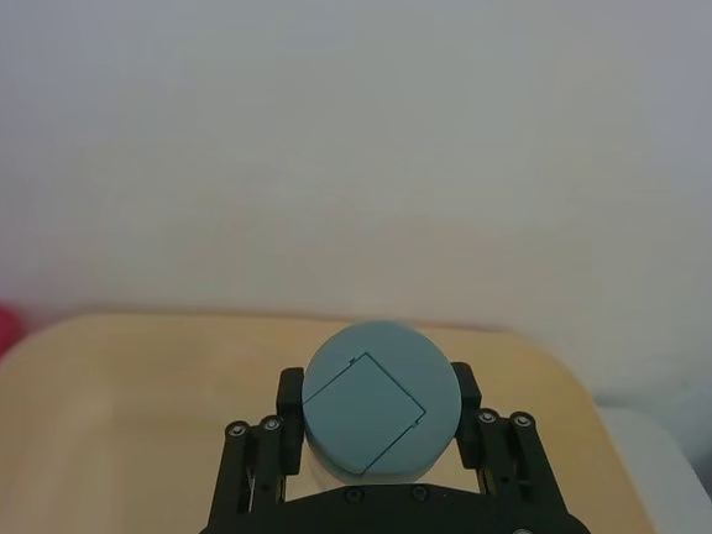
The jar @ (380, 394) appears at a camera distance of 14.8 cm.
The camera sees point (310, 326) at a depth of 31.9 cm.
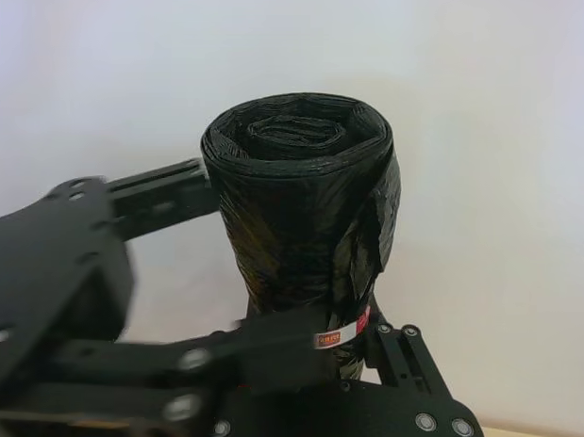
Point (478, 361) appears at a camera distance of 27.1 cm.
The camera sees the roll @ (301, 207) at a depth of 9.9 cm.
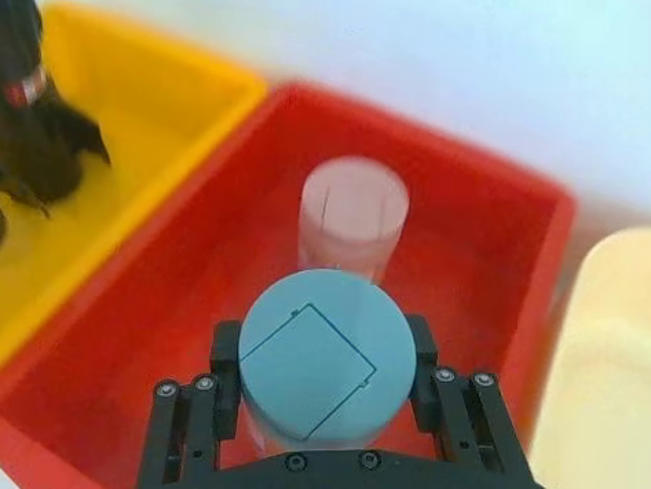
The grey-blue lid @ (325, 357) appears at a camera distance of 14.2 cm.
The camera sees the red bin @ (489, 259) at a depth of 33.6 cm.
